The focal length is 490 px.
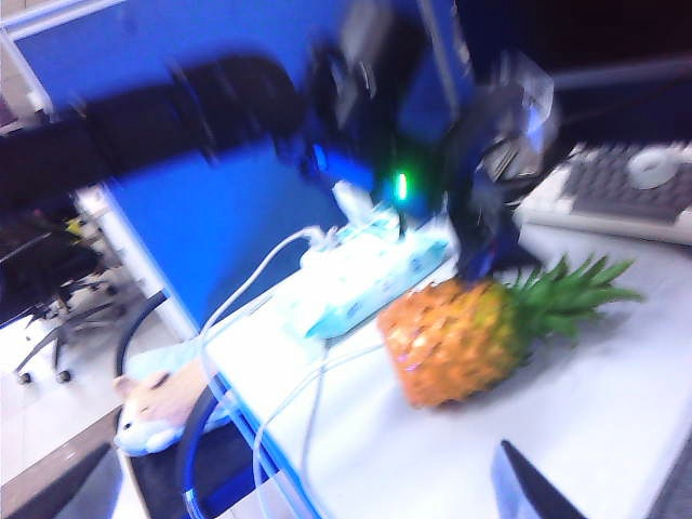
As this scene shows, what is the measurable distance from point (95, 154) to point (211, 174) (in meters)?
0.436

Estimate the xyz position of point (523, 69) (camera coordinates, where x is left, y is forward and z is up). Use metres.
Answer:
(-0.201, 0.578, 0.220)

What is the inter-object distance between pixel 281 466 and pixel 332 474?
0.201 feet

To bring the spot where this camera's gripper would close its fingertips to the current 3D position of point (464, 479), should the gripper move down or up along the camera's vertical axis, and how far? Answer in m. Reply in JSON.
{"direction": "down", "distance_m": 0.133}

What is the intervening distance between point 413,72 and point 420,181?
7.1 cm

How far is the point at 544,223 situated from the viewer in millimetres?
636

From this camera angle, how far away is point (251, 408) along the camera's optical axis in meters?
0.556

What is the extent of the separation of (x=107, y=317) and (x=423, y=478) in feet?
9.980

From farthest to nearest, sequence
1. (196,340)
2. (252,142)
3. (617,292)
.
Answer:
(196,340)
(617,292)
(252,142)

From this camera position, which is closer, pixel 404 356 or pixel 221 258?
pixel 404 356

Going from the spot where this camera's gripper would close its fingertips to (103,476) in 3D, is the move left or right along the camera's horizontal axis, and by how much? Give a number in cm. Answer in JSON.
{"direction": "left", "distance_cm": 3.5}

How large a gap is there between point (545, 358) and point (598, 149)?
0.347 m

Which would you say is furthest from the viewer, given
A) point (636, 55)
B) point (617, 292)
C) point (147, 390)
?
point (147, 390)

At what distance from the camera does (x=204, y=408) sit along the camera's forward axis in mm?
834

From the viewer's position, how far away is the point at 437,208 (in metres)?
0.360

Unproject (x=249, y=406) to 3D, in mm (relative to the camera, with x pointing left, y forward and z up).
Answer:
(117, 560, -168)

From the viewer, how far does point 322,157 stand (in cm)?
32.5

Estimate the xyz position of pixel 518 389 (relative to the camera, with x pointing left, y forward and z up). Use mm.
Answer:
(-147, 435, -116)

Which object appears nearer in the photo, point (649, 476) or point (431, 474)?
point (649, 476)

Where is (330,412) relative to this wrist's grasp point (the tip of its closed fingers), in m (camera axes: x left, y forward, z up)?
(0.013, 0.404, -0.120)

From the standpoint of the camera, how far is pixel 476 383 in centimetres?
41.4

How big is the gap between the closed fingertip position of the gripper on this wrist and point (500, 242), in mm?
260

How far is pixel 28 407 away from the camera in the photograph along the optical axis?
2.460m

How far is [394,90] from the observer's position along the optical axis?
0.321 m

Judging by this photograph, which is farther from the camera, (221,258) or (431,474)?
(221,258)

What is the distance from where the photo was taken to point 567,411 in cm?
39.8

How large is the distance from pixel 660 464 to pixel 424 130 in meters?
0.709
